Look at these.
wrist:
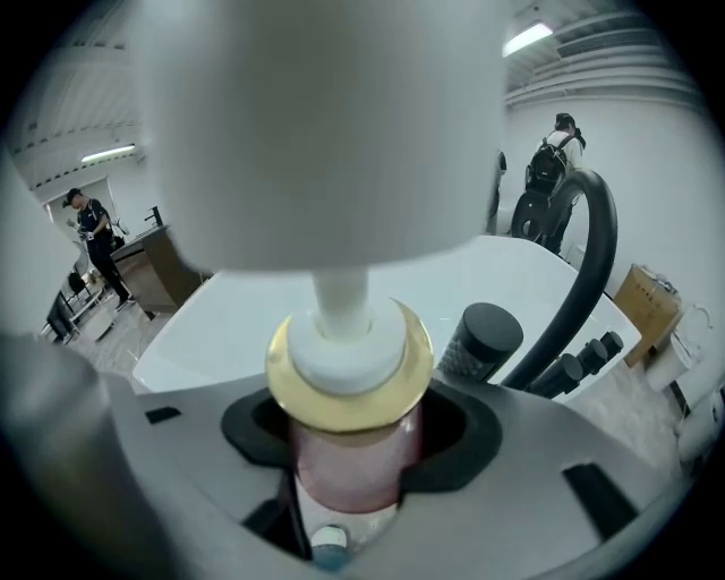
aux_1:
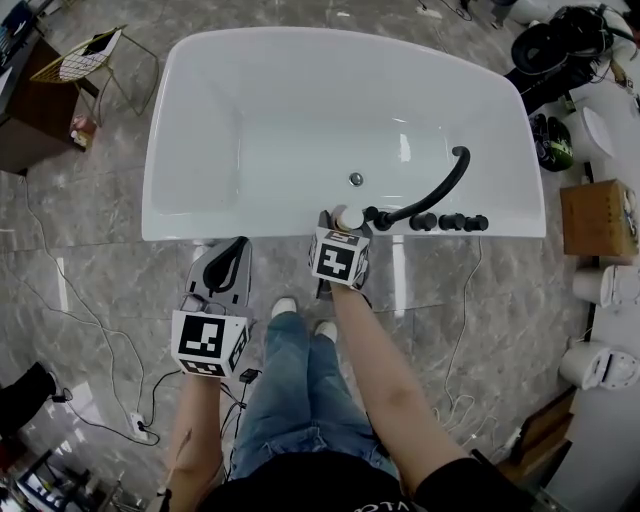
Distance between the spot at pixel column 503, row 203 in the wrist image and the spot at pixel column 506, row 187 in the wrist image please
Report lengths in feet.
about 2 feet
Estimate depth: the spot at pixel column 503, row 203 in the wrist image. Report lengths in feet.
about 7 feet
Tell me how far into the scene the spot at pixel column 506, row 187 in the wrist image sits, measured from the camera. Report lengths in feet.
about 8 feet
